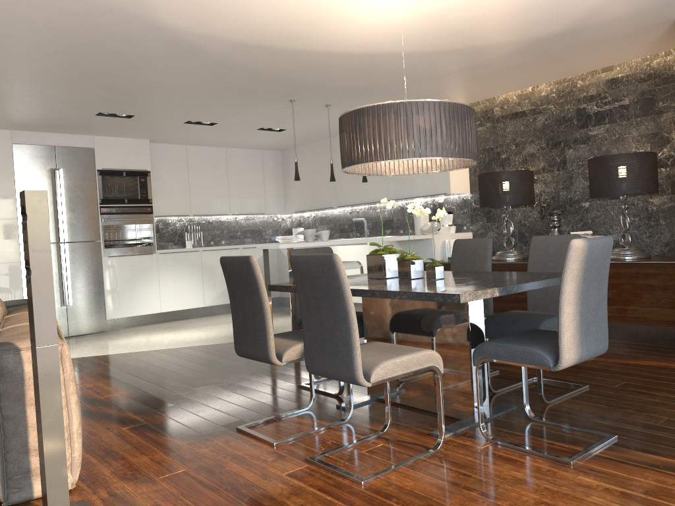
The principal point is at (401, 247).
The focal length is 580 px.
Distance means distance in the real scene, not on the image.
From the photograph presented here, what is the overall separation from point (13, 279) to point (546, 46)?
636cm

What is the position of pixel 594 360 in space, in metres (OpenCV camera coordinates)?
(1.45, 0.85, 4.35)

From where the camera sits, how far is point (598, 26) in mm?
4363

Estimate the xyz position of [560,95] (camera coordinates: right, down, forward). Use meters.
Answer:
(1.67, -1.60, 6.09)

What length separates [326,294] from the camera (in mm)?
2467

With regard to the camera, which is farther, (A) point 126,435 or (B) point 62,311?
(B) point 62,311

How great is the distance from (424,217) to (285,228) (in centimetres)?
667

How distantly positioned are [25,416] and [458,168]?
2573 mm

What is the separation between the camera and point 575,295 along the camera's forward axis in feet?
8.24

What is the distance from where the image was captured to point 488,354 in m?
2.77

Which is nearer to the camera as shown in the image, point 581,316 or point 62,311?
point 581,316

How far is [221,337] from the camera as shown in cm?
640

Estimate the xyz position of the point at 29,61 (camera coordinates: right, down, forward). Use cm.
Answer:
(-282, -141, 440)

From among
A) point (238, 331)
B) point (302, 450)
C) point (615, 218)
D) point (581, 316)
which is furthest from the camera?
point (615, 218)

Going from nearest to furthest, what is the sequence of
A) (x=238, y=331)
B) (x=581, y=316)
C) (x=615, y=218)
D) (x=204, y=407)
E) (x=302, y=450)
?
(x=581, y=316) < (x=302, y=450) < (x=238, y=331) < (x=204, y=407) < (x=615, y=218)

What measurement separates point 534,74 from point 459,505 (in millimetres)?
4468

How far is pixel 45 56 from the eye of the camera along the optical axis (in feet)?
14.1

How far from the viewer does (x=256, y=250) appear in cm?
888

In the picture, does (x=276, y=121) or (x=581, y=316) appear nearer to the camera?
(x=581, y=316)

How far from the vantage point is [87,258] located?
7274 mm

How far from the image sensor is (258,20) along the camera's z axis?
12.6 ft

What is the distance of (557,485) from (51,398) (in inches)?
77.4

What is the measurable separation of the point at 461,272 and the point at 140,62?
3.07 meters
